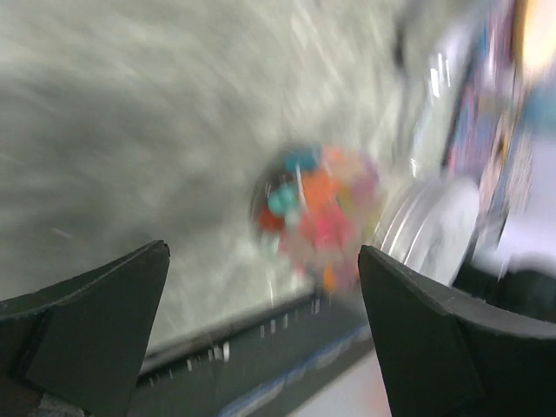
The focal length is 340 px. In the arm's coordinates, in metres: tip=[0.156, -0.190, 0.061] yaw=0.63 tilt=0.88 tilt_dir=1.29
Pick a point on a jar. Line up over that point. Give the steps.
Jar: at (325, 200)
Where the gripper would land: (198, 215)
Gap right in the image ≈ 0.066 m
Gap up in the image ≈ 0.001 m
Image right, in the arm's axes = (cos(yaw), sin(yaw)) = (cos(0.63), sin(0.63)) = (0.808, 0.589)
Image up, in the arm's axes = (-sin(yaw), cos(yaw)) = (-0.589, 0.808)
Move = gap right * image right + gap up * image up = 0.066 * (0.808, 0.589) + 0.001 * (-0.589, 0.808) = (0.053, 0.040) m
New position = tip + move = (0.156, -0.190) + (0.053, 0.040) = (0.209, -0.150) m
Distance to move = sqrt(0.053^2 + 0.040^2) = 0.066 m
Lined up to begin with (within 0.02 m)? 0.066 >= 0.02, so no
